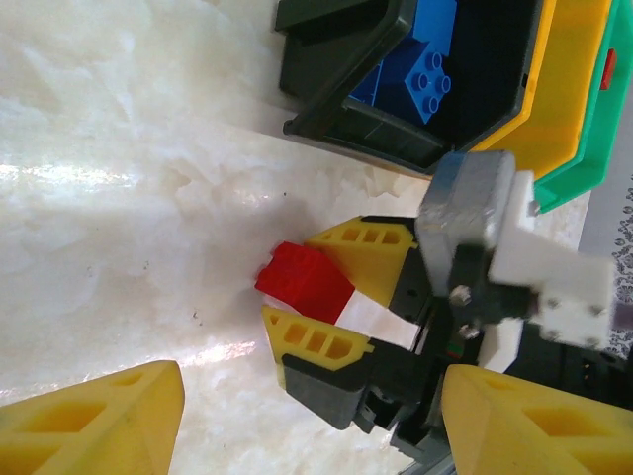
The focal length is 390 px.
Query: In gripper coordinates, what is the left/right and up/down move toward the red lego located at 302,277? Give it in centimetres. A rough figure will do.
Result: left 1 centimetre, down 3 centimetres
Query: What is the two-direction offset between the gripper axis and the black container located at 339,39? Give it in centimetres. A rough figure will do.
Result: right 1 centimetre / up 8 centimetres
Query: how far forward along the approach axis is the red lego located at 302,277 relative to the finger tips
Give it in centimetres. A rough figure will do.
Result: 10 centimetres
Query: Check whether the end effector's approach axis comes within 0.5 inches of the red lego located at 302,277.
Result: nope
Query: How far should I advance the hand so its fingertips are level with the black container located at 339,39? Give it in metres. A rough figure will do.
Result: 0.11 metres
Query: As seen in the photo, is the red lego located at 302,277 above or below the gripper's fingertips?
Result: above
